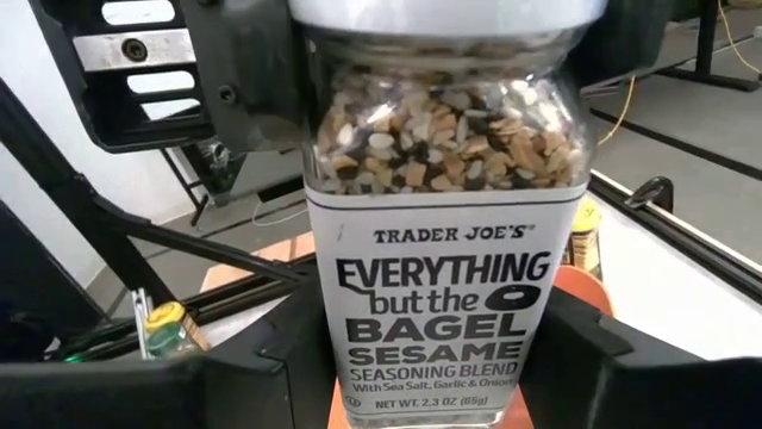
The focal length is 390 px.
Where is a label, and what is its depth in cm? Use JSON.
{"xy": [437, 261], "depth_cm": 6.5}
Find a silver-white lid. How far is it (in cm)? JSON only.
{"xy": [445, 18], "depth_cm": 4.7}
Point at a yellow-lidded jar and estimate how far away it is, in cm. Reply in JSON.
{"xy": [168, 314], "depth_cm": 52.2}
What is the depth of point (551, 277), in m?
0.069
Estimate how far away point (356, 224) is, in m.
0.061
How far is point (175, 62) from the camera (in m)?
0.093
